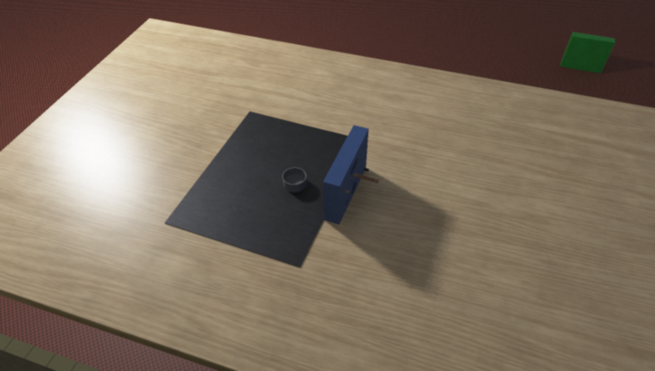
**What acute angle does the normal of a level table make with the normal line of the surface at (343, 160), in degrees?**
about 0°

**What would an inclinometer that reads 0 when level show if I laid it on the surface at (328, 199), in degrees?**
about 90°

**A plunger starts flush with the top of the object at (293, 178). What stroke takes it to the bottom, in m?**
about 0.019 m

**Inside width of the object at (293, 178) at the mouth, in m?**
about 0.049 m

